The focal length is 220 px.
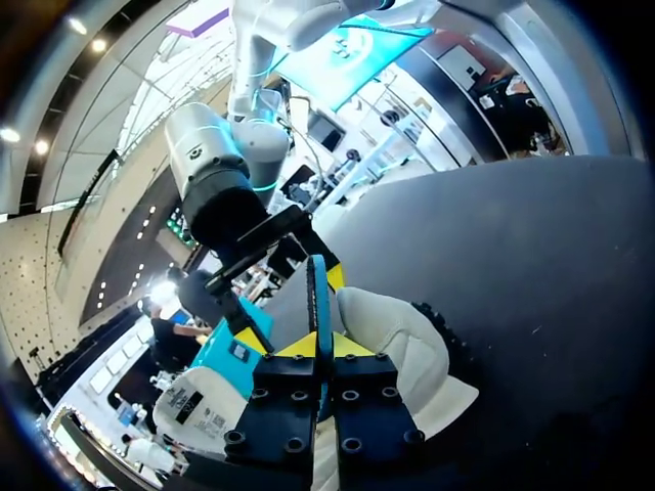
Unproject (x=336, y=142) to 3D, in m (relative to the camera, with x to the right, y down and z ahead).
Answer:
(0.269, -2.727, 4.997)

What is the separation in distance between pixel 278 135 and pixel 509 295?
375 mm

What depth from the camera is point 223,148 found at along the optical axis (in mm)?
215

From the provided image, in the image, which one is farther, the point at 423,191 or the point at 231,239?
the point at 423,191

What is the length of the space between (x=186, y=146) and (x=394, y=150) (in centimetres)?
420.3

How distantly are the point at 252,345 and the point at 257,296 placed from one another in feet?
6.520

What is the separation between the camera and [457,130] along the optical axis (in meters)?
1.359

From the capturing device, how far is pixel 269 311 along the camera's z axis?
2.778ft

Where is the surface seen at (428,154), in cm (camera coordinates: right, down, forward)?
(93.9, -87.4, 168.3)

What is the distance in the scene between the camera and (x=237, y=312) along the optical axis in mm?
194

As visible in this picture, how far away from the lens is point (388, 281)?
0.326m

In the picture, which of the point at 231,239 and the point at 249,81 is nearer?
the point at 231,239

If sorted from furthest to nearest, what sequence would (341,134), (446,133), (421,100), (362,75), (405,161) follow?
(341,134) → (405,161) → (421,100) → (446,133) → (362,75)

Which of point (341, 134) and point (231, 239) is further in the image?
point (341, 134)

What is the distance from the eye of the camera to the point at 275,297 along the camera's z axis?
945 mm

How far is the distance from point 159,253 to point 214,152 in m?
7.233

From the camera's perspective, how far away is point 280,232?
21.0 centimetres

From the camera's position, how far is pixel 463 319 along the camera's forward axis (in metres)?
0.167

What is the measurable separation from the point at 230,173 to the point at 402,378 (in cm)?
20.6

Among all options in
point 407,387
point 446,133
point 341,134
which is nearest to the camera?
point 407,387

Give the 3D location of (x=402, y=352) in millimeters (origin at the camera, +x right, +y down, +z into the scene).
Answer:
(41, 55, 102)

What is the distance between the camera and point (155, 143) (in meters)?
3.829

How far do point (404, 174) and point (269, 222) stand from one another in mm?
3639
